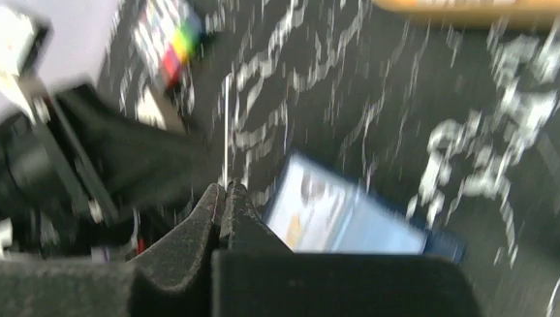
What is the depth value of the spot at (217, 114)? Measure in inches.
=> 17.8 inches
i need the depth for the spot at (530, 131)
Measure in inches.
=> 10.0 inches
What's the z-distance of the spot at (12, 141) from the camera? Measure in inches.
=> 11.3 inches
